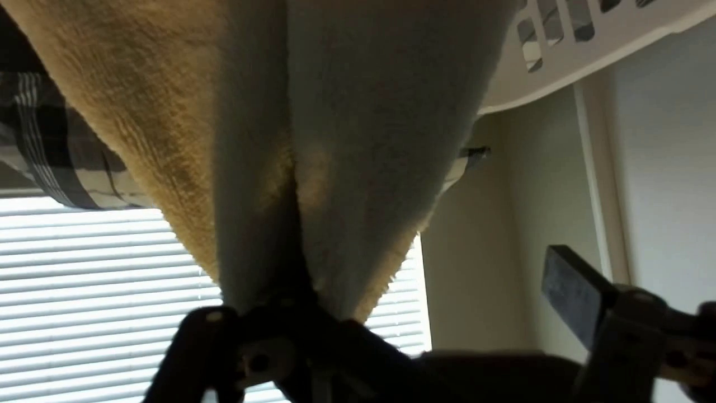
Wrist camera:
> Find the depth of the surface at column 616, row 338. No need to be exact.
9 centimeters
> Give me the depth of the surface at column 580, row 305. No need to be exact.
14 centimeters
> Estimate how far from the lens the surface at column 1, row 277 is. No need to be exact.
156 centimeters
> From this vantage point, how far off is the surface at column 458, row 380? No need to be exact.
8 centimeters
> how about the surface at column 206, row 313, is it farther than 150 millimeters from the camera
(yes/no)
no
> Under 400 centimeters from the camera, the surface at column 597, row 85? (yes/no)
yes
